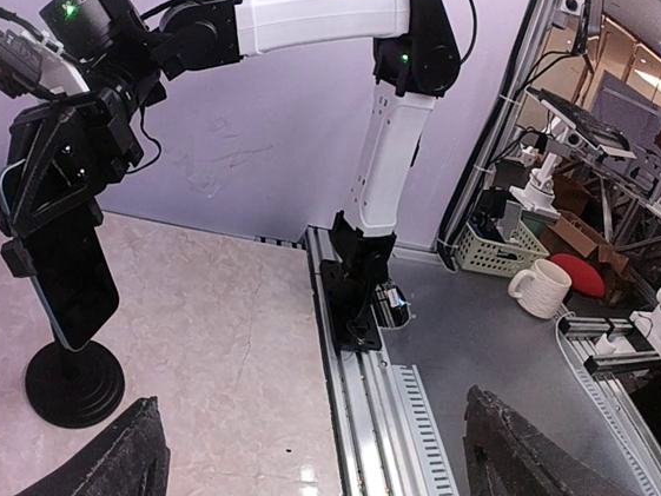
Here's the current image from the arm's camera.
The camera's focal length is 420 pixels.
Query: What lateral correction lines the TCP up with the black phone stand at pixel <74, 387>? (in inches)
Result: 9.7 inches left
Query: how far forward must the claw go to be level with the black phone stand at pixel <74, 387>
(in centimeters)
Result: ~18.5 centimeters
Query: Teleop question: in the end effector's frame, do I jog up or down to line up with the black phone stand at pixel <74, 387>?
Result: down
